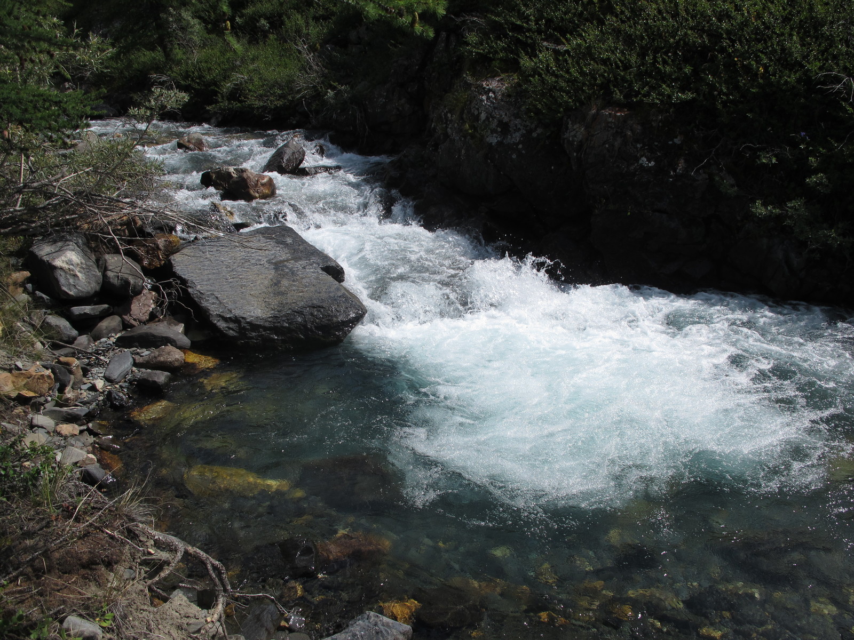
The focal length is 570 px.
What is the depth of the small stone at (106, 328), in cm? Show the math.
Edge pixels: (90, 334), (122, 321)
Physical size ≈ 39.8 cm
Size in pixels = √((122 − 90)² + (334 − 321)²) = 35 px
Depth = focal length × physical size ÷ size in pixels = 570 × 39.8 ÷ 35 = 648.2 cm
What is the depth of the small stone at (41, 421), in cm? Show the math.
Edge pixels: (30, 418), (55, 425)
Physical size ≈ 23.3 cm
Size in pixels = √((55 − 30)² + (425 − 418)²) = 26 px
Depth = focal length × physical size ÷ size in pixels = 570 × 23.3 ÷ 26 = 510.8 cm
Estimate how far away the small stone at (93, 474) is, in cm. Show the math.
Edge pixels: (81, 473), (106, 473)
Physical size ≈ 19.3 cm
Size in pixels = 106 − 81 = 25 px
Depth = focal length × physical size ÷ size in pixels = 570 × 19.3 ÷ 25 = 440.0 cm
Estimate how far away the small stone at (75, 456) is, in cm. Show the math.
Edge pixels: (61, 455), (86, 455)
Physical size ≈ 21.1 cm
Size in pixels = 86 − 61 = 25 px
Depth = focal length × physical size ÷ size in pixels = 570 × 21.1 ÷ 25 = 481.1 cm
